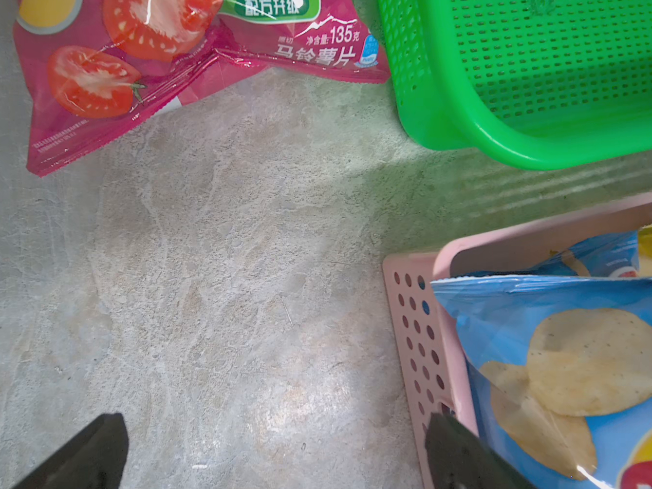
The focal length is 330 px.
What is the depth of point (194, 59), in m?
0.170
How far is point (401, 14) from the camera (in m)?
0.214
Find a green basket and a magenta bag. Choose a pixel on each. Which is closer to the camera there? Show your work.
Green basket: at (571, 50), depth ≈ 28.9 cm
Magenta bag: at (146, 24), depth ≈ 14.5 cm
Compare the depths: 14.5 < 28.9
Closer to the camera: magenta bag
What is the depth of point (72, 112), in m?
0.161
